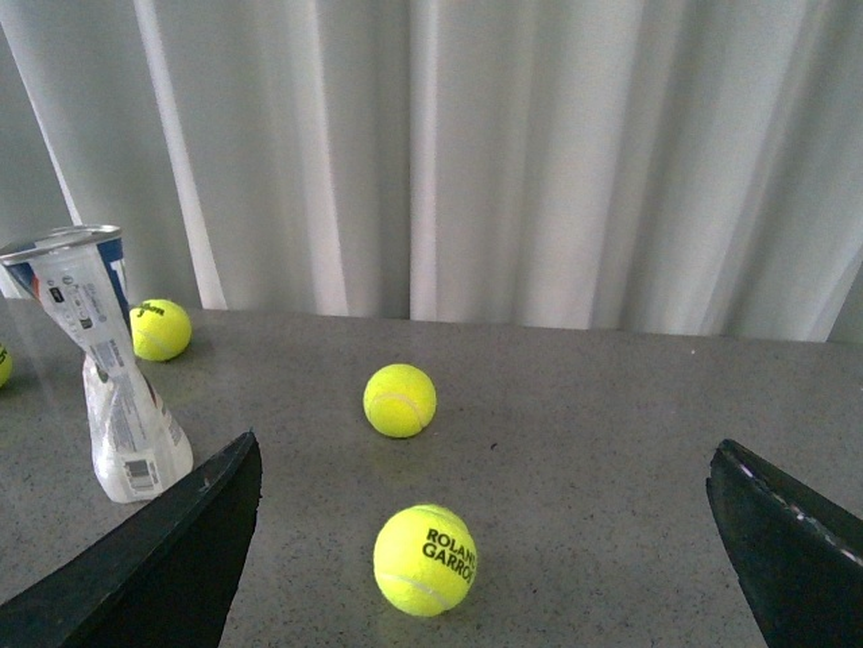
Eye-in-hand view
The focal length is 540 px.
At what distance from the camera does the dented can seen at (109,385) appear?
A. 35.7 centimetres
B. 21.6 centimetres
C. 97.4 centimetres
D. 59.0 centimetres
A
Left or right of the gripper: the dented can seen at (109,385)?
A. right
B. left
B
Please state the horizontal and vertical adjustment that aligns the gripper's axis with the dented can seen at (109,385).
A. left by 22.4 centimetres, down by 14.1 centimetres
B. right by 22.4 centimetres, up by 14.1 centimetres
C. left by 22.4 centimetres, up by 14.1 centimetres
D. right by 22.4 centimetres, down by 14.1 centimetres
A
